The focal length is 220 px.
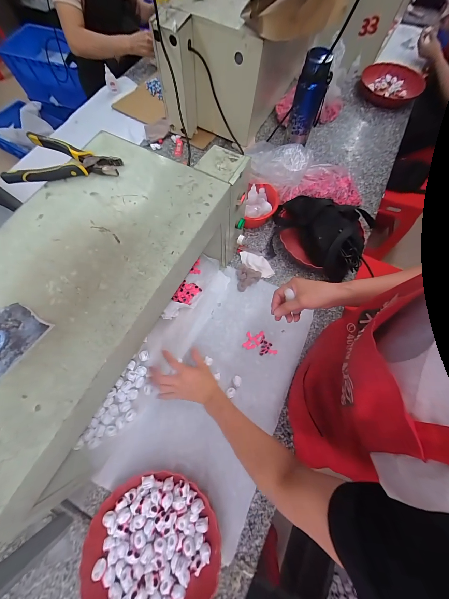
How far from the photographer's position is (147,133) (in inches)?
33.00

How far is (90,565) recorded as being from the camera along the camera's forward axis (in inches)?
16.18

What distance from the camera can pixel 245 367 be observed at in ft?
1.858

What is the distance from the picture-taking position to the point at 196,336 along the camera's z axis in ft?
1.921

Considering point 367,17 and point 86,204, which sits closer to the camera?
point 86,204

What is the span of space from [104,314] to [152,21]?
0.799 metres

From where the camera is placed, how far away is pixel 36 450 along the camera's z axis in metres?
0.257

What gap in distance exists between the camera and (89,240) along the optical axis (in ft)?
1.160

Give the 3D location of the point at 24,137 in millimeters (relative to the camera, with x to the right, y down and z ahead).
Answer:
(-1587, -1283, 1773)

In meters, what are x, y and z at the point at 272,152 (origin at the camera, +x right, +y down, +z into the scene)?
(0.130, -0.395, 0.600)

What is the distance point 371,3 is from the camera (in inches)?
30.73

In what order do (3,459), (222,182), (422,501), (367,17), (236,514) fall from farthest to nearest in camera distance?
(367,17) → (236,514) → (222,182) → (3,459) → (422,501)

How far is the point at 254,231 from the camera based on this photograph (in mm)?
714

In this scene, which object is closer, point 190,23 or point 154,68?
point 190,23

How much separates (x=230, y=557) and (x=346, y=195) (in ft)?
3.162

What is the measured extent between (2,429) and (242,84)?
0.965m

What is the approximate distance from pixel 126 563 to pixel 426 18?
7.927 ft

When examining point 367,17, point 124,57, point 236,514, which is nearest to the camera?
point 236,514

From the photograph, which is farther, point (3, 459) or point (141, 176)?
point (141, 176)

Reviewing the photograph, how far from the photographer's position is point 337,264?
60.2cm

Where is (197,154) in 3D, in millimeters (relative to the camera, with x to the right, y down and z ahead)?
(-103, -541, 834)

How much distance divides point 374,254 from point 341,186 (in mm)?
765

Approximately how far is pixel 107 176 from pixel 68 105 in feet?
7.585
